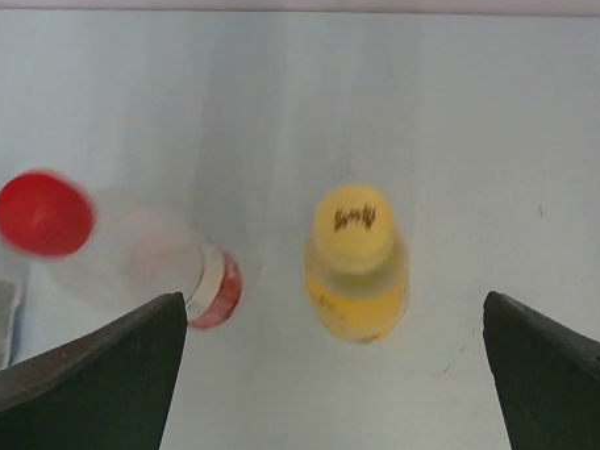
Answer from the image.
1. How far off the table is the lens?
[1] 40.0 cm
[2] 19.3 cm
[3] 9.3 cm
1
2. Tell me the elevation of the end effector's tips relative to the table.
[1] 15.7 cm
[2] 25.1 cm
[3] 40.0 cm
2
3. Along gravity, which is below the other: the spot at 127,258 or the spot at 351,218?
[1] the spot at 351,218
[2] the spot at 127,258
2
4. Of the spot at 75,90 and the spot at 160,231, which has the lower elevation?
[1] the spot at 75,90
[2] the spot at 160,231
1
